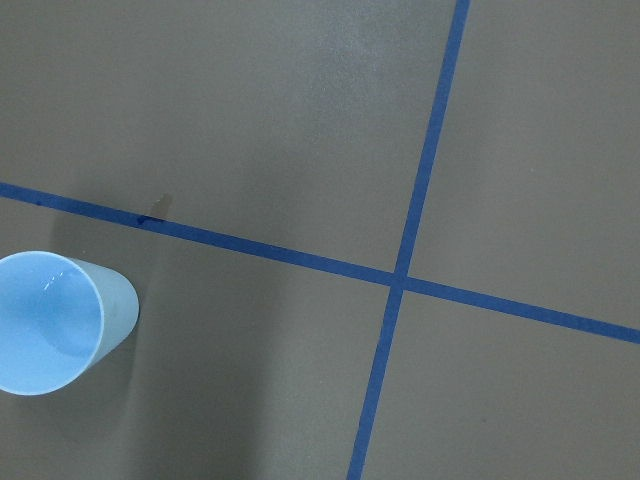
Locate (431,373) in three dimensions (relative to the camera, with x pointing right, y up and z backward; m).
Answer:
(0.080, -0.098, -0.333)

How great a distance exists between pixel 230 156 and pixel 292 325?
13.0 cm

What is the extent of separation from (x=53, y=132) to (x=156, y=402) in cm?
20.7

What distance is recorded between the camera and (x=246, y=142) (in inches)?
13.18

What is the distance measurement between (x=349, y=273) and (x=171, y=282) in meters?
0.128

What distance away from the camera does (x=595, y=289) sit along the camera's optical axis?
1.108 feet

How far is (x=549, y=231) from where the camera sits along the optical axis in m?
0.338

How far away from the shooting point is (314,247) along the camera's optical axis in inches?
13.15

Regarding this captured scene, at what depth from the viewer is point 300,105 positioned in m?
0.336

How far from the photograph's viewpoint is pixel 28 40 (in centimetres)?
33.3

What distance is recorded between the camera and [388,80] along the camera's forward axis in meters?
0.338

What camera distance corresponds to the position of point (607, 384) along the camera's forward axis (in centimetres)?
33.6

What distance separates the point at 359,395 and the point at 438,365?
0.061 metres

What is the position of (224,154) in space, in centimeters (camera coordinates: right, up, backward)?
(-6.9, 6.1, -33.4)

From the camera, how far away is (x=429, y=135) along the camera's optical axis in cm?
33.8

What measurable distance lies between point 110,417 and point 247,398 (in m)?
0.098

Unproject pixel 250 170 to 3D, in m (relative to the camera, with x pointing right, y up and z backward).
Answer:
(-0.051, 0.049, -0.334)

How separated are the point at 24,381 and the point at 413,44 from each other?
33.3 centimetres
